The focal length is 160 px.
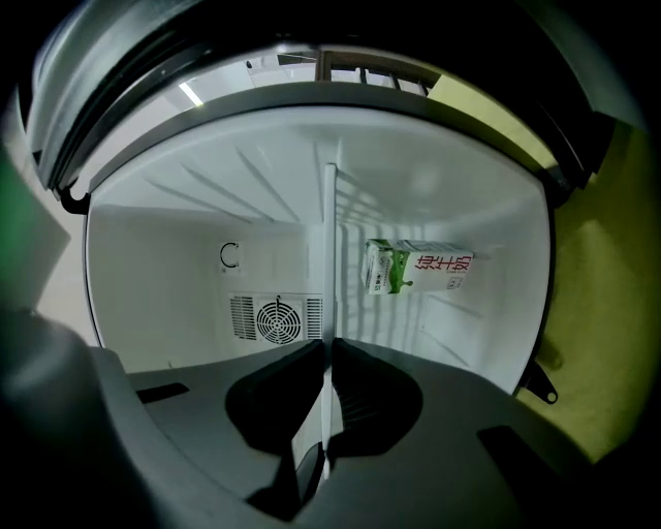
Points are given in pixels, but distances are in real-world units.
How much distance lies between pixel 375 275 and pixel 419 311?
16.2cm

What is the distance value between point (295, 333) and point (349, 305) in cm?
10.8

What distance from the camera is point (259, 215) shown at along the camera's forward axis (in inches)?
7.45

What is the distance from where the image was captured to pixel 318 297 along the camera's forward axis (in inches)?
10.41

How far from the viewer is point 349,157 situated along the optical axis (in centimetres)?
7.7

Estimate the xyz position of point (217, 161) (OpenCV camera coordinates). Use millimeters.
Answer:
(-64, -57, 69)

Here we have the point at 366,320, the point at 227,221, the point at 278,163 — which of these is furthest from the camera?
the point at 366,320

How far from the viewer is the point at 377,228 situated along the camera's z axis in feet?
0.78

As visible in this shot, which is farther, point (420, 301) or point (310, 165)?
point (420, 301)

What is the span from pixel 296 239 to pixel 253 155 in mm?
186

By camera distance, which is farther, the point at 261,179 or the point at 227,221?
the point at 227,221

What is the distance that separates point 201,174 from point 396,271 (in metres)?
0.17

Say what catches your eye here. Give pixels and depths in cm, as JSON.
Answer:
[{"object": "back fan grille", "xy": [276, 318], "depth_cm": 25.3}, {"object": "green-and-white milk carton", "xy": [417, 268], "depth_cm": 14.0}]

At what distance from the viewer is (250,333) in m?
0.27

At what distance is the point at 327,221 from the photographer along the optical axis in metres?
0.10

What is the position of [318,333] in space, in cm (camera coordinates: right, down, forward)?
(-1.9, 13.1, 26.7)

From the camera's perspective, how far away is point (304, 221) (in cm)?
23.2

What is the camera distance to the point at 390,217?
0.20 meters
